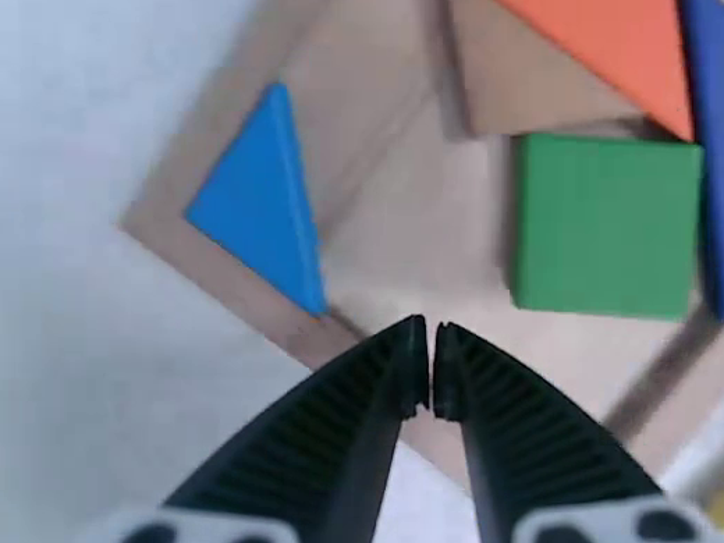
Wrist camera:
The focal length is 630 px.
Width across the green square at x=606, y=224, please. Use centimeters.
3.7 centimeters

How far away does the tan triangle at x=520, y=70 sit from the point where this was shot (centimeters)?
12.4 centimeters

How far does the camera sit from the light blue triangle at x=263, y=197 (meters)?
0.130 meters

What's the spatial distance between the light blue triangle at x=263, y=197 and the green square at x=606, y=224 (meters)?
0.070 meters

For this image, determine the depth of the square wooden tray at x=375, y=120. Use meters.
0.132 meters

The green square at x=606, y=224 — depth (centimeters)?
12.6 centimeters

